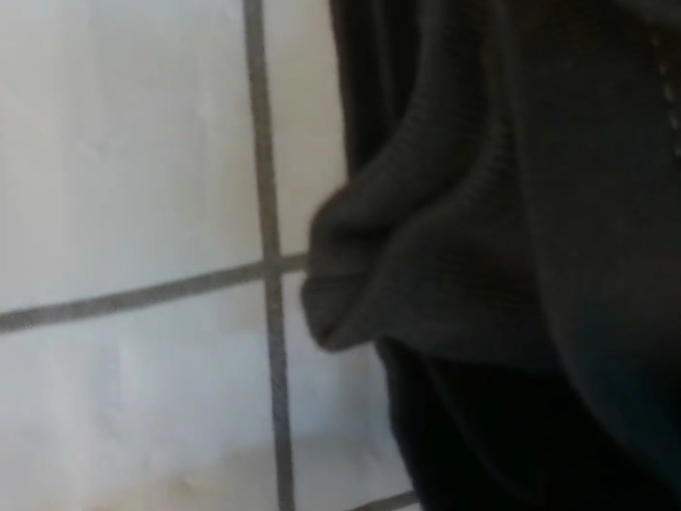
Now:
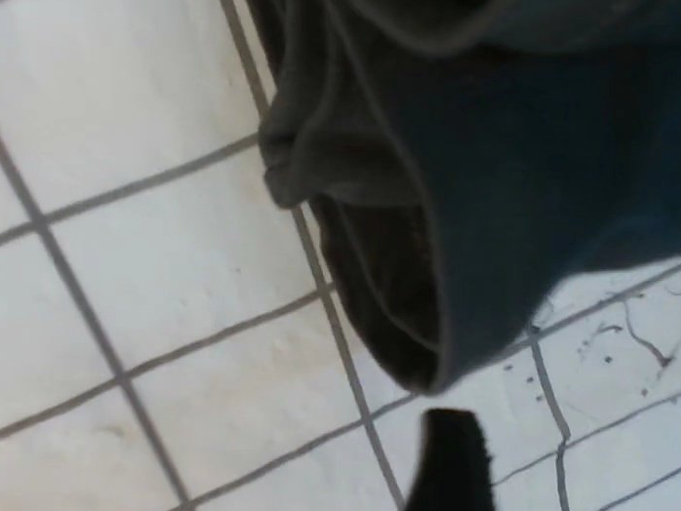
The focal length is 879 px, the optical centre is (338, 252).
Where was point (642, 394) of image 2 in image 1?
out of view
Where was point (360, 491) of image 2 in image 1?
out of view
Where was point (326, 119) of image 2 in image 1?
moved
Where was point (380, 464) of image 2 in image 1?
out of view
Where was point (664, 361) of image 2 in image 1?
out of view
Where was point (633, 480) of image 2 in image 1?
out of view
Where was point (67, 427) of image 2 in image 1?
out of view
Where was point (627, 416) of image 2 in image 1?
out of view
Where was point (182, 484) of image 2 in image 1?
out of view
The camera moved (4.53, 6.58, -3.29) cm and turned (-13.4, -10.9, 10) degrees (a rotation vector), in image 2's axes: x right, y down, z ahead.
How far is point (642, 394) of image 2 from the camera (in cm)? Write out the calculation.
In image 1: out of view, so can't triangulate
Depth ≈ 25.3 cm
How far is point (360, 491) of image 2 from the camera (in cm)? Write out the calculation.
In image 1: out of view, so can't triangulate
Depth ≈ 23.0 cm
